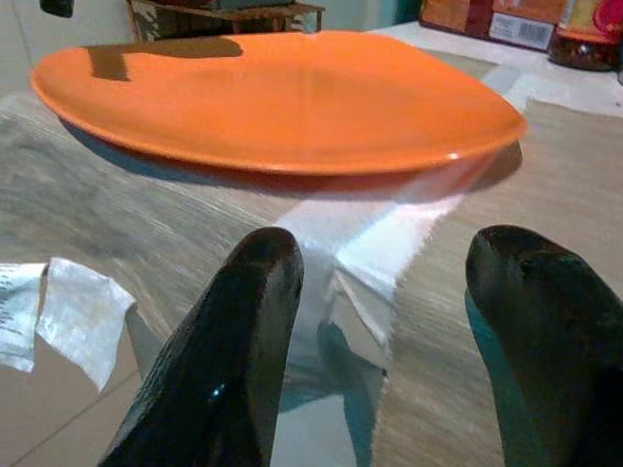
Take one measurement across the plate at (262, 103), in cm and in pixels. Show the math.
Real size: about 20.6 cm
Opposite edges: (45, 103), (508, 103)
Size in the image = 508 - 45 = 463 px
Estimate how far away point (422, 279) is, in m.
0.12
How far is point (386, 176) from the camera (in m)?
0.17
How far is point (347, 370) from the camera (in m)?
0.15
